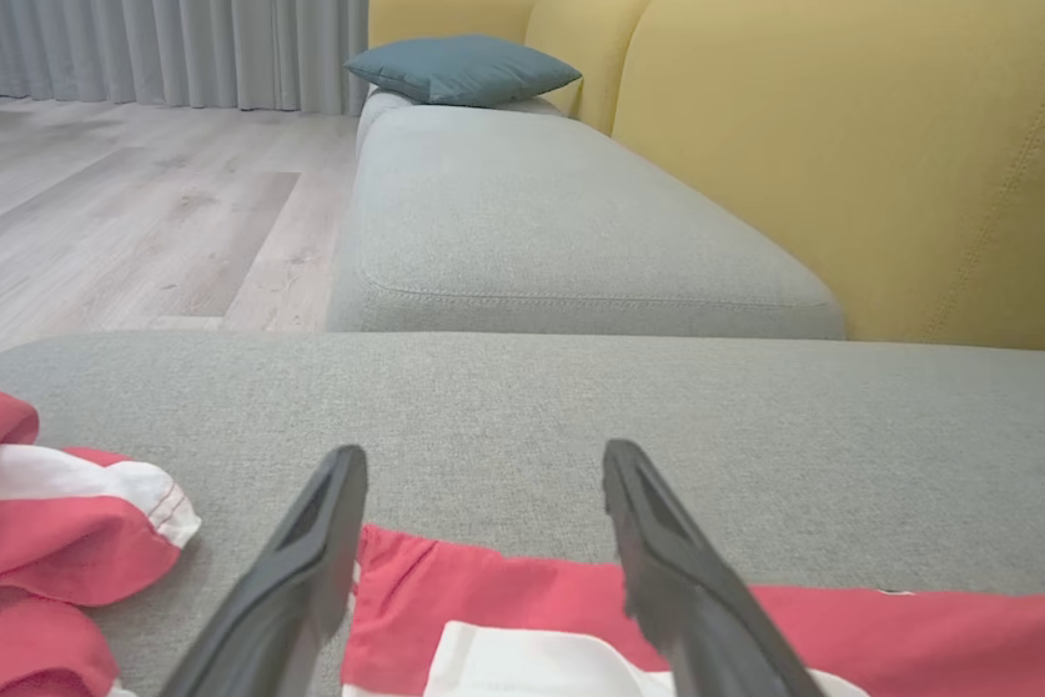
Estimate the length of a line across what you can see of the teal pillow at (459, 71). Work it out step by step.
Real size ≈ 63.6 cm
Edge pixels: (348, 71), (576, 71)
Size in the image = 576 - 348 = 228 px
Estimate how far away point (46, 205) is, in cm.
171.8
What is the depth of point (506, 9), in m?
2.458
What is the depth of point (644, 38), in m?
1.335
